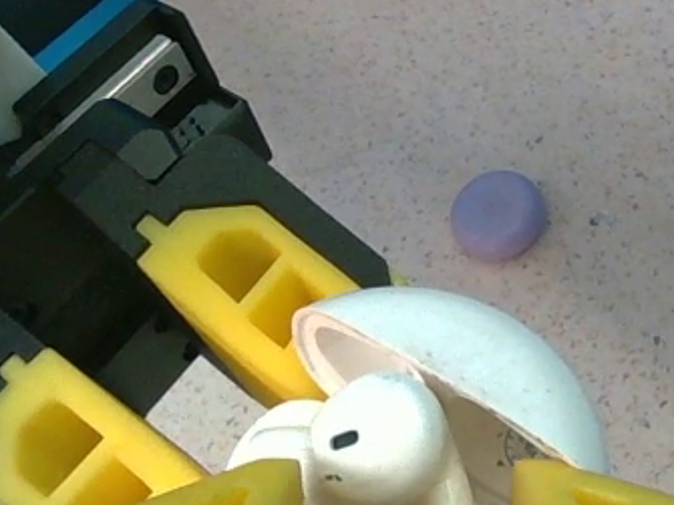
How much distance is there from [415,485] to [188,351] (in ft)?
0.31

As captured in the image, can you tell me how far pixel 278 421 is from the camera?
4.36 inches

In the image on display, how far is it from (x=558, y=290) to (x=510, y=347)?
0.990 ft

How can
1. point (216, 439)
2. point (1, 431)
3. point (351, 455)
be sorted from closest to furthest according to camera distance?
point (351, 455)
point (1, 431)
point (216, 439)

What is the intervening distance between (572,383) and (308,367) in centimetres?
3.6

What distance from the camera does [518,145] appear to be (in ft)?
1.43

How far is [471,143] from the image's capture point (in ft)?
1.49

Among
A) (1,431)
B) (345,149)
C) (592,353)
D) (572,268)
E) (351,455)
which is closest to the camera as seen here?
(351,455)

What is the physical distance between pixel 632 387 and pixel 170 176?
0.905 feet

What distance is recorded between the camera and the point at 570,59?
45.0cm

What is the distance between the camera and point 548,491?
7.9 cm

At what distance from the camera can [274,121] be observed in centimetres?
53.9

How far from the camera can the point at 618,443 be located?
1.094ft

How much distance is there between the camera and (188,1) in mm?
667

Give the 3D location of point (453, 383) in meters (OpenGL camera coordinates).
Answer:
(0.013, -0.015, -0.090)

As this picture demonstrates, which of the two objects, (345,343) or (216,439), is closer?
(345,343)

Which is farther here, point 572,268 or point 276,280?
point 572,268

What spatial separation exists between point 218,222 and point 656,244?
11.82 inches

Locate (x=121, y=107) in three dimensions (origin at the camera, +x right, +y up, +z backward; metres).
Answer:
(-0.036, 0.024, -0.134)

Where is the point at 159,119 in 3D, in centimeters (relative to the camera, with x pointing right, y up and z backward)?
(-3.4, 2.6, -15.4)

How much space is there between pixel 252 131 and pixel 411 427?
91mm

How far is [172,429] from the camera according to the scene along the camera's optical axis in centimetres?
44.4

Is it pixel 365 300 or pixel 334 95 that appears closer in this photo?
pixel 365 300
